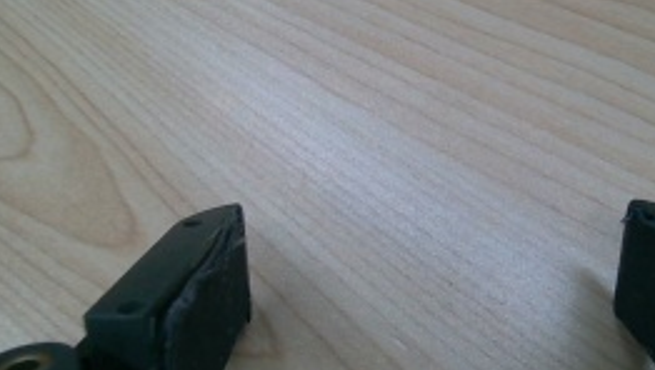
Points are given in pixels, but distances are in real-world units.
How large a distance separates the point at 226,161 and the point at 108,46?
0.051 metres

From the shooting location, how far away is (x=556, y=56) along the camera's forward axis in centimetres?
13.8

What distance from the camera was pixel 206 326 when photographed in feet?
0.246

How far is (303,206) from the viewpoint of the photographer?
12.3 cm

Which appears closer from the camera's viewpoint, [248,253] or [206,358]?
[206,358]

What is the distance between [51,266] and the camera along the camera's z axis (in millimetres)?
122

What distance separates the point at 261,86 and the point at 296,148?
0.85 inches

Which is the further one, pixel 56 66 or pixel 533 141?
pixel 56 66

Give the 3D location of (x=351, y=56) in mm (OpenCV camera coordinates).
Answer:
(7, -34, 143)

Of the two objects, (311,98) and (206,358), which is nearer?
(206,358)

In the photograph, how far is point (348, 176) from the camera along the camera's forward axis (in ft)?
0.412

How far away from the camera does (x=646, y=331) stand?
0.083 m

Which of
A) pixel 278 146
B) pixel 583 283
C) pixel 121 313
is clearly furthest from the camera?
pixel 278 146

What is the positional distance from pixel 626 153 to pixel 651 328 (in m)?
0.057

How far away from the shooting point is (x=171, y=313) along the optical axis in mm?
67

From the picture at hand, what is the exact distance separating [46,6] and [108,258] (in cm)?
8.4

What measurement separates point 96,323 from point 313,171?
0.228 feet

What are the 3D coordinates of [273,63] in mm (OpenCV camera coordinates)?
(-14, -31, 145)

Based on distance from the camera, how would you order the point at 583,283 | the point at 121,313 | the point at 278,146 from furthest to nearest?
the point at 278,146 → the point at 583,283 → the point at 121,313

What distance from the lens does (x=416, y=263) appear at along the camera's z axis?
114 mm

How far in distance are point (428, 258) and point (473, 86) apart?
0.049 metres

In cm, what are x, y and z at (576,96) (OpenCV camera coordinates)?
(6.3, -2.2, 13.1)

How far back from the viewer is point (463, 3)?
0.490 ft
